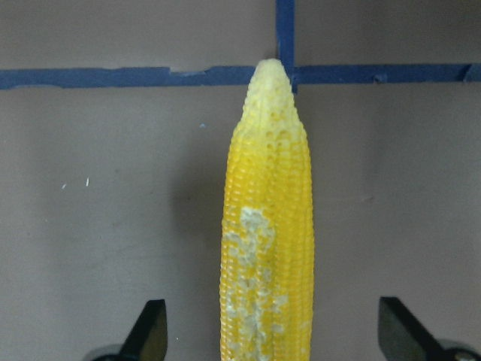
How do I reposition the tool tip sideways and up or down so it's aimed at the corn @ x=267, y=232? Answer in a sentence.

Relative to where the gripper currently aims, the corn @ x=267, y=232 lies 0.001 m left and 0.034 m up.

